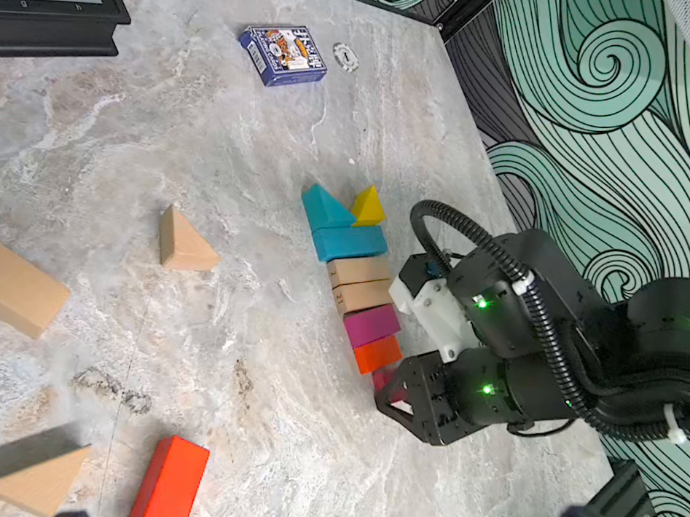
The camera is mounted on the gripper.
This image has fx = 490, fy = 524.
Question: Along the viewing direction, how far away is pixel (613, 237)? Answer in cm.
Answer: Roughly 74.5 cm.

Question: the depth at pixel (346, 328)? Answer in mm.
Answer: Roughly 483 mm.

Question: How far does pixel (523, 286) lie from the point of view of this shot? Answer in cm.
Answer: Roughly 29.7 cm.

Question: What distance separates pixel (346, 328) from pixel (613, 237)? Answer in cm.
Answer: Roughly 48.2 cm.

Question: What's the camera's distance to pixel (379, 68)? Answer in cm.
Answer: Roughly 67.8 cm.

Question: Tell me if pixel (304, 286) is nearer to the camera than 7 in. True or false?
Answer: False.

